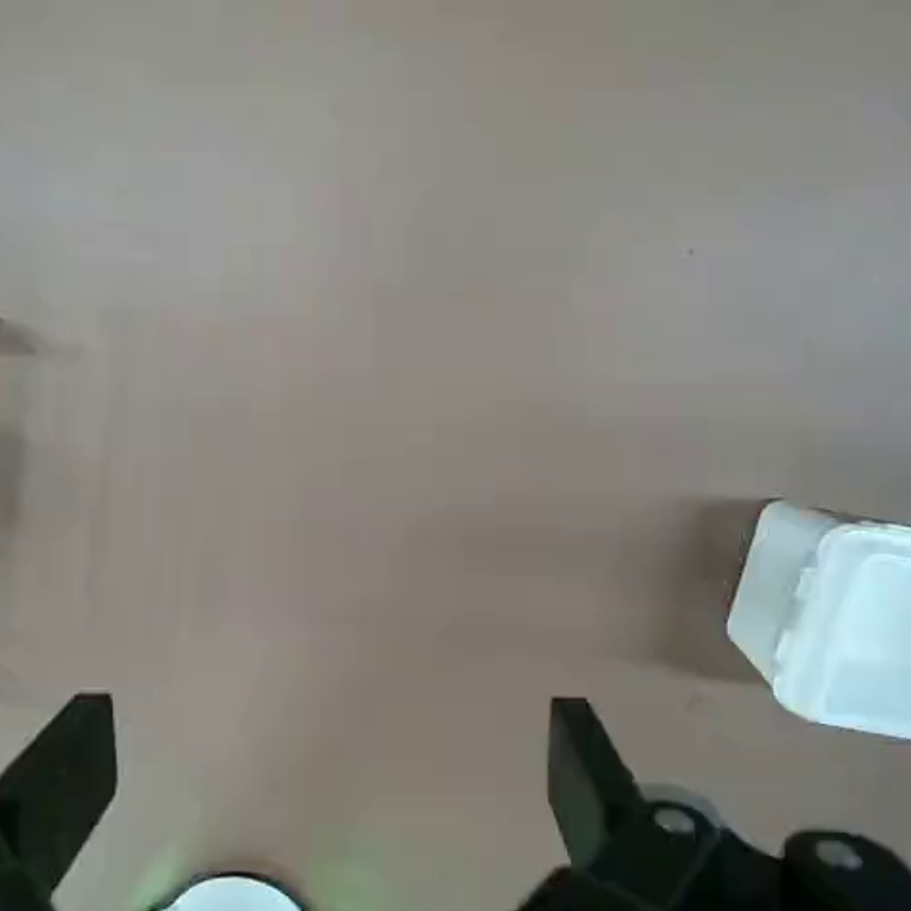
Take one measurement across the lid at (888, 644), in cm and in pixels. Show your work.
Physical span ~ 15.2 cm
Opposite edges: (874, 732), (908, 529)
Span in the image = sqrt((908 - 874)**2 + (732 - 529)**2) = 206 px
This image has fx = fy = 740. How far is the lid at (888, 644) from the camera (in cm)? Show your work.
Depth = focal length * physical span / span in the image = 740 * 15.2 / 206 = 54.6 cm
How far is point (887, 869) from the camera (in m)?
0.09
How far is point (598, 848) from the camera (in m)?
0.10
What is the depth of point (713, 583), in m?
0.65
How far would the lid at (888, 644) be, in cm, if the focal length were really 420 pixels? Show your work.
Depth = focal length * physical span / span in the image = 420 * 15.2 / 206 = 31.0 cm
